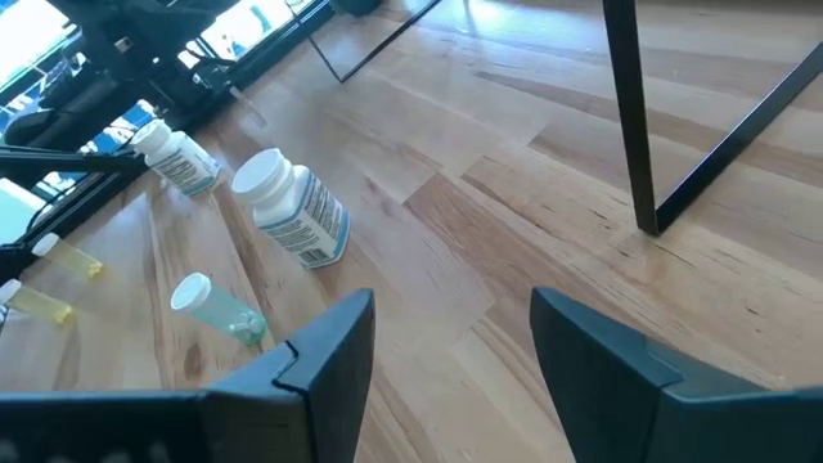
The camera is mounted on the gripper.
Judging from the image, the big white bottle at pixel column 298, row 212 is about 0.093 meters long.
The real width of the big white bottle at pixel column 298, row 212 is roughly 0.051 meters.
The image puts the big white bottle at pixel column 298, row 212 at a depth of 0.277 meters.
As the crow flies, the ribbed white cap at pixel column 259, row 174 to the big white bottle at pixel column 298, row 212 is 0.035 meters.
